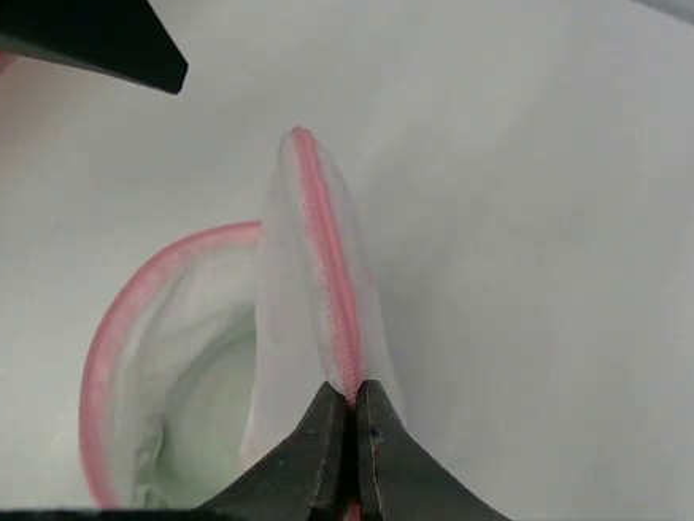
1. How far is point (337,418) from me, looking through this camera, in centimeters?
It's roughly 11.4 centimeters from the lens.
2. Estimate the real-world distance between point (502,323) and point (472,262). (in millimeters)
About 49 millimeters, straight-line.
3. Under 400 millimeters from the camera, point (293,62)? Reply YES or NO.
NO
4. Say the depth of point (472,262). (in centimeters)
The depth is 43.6 centimeters.
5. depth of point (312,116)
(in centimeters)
Depth: 50.4 centimeters.
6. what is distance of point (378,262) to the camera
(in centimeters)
It's about 44.0 centimeters away.
